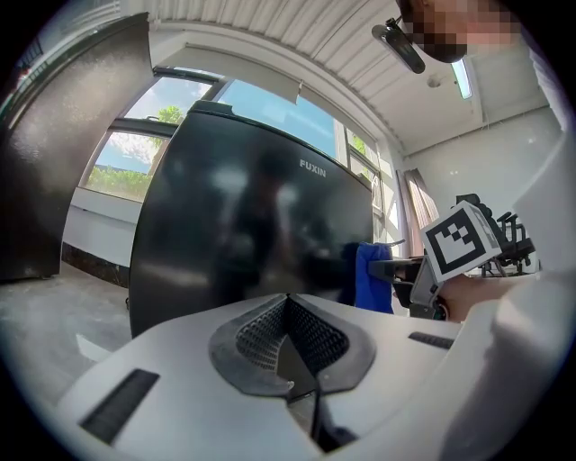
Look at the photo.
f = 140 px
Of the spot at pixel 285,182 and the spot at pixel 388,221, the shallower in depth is the spot at pixel 285,182.
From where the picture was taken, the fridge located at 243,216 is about 15.7 centimeters away.
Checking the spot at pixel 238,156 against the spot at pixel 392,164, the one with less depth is the spot at pixel 238,156.
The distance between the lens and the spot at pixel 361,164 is 201.1 centimeters.
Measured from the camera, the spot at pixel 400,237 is 165.9 centimeters away.
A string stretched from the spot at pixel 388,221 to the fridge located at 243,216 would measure 235.7 centimeters.
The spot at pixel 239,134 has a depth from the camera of 16.2 centimeters.
